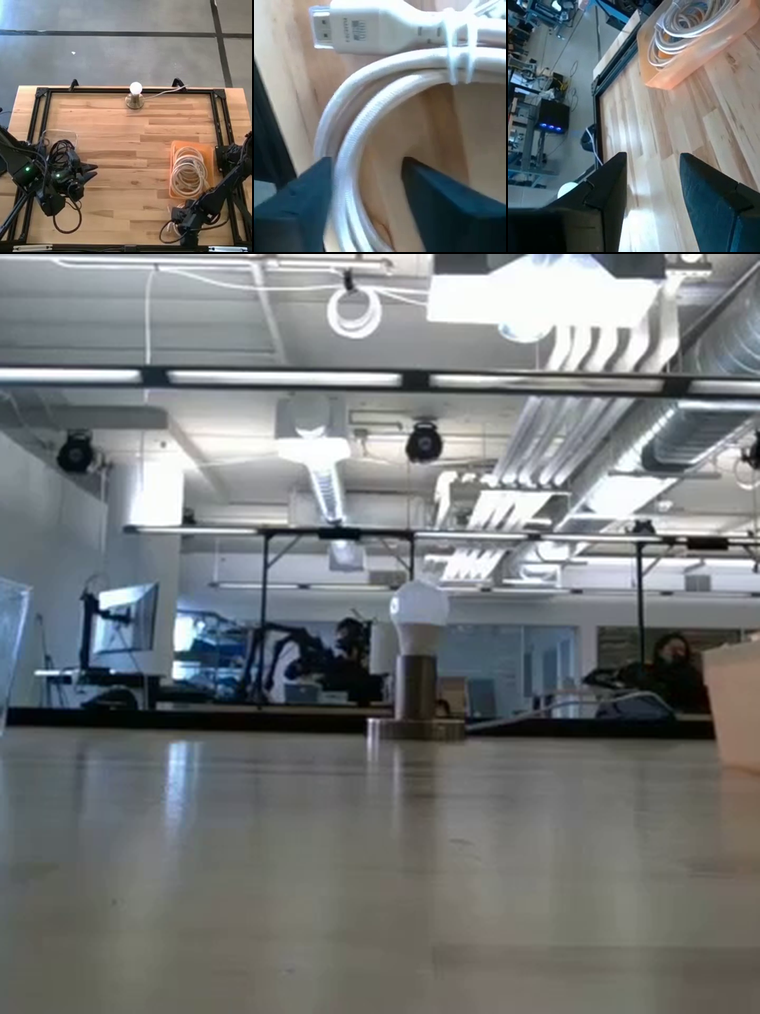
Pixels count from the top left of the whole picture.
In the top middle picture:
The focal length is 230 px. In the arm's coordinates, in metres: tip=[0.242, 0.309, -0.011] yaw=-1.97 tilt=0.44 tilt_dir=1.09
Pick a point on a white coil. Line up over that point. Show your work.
White coil: at (348, 161)
Where the gripper would land: (371, 164)
Error right in the picture ≈ -0.002 m
Error up in the picture ≈ 0.010 m
Picture right, in the arm's axes = (cos(yaw), sin(yaw)) = (cos(-1.97), sin(-1.97)) = (-0.389, -0.921)
Picture up, in the arm's axes = (-sin(yaw), cos(yaw)) = (0.921, -0.389)
Move = error right · picture right + error up · picture up = -0.002 · (-0.389, -0.921) + 0.010 · (0.921, -0.389) = (0.010, -0.002) m
Target = tip + move = (0.242, 0.309) + (0.010, -0.002) = (0.252, 0.307) m
Distance to move = √(0.010² + (-0.002)²) = 0.010 m
Lined up before the move (within 0.02 m)? 0.010 < 0.02, so yes
